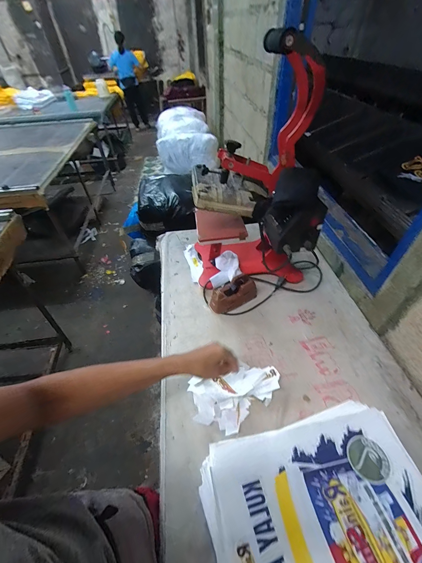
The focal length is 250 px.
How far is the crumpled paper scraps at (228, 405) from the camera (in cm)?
58.9
